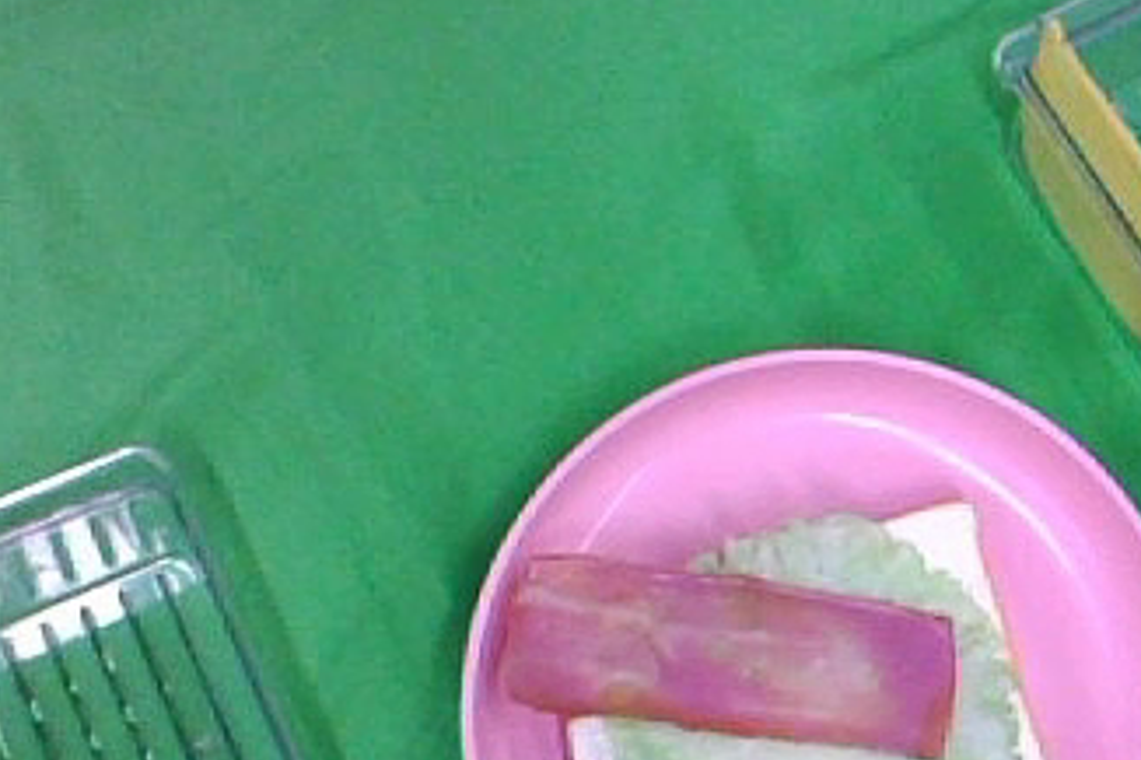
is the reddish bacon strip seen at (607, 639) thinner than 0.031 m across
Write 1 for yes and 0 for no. 0
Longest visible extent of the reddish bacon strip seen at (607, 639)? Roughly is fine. Approximately 0.12 m.
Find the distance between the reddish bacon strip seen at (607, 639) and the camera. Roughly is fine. Approximately 0.48 m.
